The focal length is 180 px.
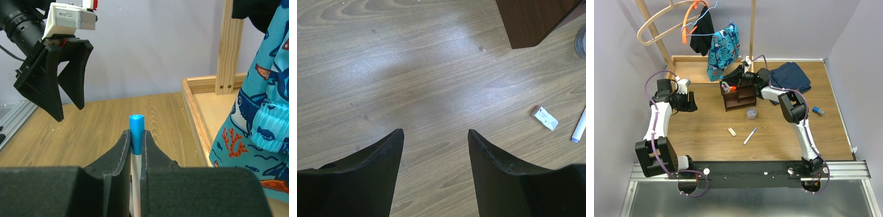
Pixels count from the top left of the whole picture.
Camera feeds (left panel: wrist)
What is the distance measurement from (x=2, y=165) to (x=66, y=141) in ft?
0.47

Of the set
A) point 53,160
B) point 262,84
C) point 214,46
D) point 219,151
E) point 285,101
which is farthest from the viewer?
point 214,46

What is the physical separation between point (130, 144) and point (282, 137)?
0.411ft

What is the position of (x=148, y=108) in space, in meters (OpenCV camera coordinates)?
(0.012, -0.001, 0.535)

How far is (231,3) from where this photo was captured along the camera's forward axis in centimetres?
40.4

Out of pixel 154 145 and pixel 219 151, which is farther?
pixel 219 151

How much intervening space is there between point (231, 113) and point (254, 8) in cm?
11.1

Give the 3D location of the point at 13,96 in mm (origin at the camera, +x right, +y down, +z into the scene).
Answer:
(-481, -44, 666)

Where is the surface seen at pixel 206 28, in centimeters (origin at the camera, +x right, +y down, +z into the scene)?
(17.9, -23.0, 52.5)

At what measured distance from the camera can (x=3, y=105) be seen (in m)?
0.67

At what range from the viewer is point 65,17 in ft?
0.78

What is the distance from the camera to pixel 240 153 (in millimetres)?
221

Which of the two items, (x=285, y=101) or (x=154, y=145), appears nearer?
(x=154, y=145)

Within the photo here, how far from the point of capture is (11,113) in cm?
60.4

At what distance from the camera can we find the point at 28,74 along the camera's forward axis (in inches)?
10.46

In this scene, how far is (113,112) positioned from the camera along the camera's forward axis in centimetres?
53.9

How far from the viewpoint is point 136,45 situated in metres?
0.55

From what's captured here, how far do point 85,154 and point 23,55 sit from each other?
16.02 inches

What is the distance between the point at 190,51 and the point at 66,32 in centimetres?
39.3

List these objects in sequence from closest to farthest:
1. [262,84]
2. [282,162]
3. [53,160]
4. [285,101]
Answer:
[285,101] < [262,84] < [282,162] < [53,160]

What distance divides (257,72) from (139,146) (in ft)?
0.42

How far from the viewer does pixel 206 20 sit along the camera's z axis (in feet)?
1.69

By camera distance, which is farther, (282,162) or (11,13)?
(11,13)
